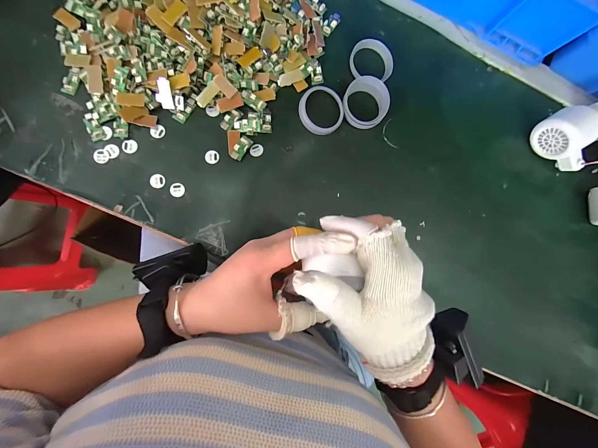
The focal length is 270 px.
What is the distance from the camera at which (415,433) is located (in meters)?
0.255

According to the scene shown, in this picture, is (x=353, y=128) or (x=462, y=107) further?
(x=462, y=107)

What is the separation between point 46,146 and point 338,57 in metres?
0.371

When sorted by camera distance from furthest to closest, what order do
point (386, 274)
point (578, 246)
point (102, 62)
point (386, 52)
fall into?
point (578, 246) > point (386, 52) > point (102, 62) > point (386, 274)

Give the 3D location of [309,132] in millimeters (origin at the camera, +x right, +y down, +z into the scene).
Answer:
(13, -117, 345)

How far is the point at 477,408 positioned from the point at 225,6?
1.182 meters

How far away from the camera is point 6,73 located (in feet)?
1.020

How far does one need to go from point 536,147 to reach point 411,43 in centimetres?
23.6

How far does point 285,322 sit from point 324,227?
0.086m

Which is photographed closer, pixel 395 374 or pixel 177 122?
pixel 395 374

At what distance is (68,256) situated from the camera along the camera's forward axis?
2.722 ft

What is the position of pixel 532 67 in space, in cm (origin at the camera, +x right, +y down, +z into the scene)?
(35.0, -23.5, 40.6)

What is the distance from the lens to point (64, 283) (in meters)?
0.873

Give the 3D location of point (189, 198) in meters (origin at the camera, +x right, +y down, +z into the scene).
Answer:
(-0.132, -0.030, 0.326)

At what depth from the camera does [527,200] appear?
395 mm

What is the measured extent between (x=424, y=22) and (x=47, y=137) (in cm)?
51.6

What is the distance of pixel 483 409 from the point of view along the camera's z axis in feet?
2.727

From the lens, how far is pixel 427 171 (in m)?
0.378

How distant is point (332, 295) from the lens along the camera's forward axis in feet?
0.627

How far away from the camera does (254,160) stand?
0.336m

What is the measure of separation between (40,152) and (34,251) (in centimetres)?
100.8

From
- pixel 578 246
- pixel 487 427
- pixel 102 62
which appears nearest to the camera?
pixel 102 62

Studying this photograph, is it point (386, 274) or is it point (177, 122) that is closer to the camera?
point (386, 274)
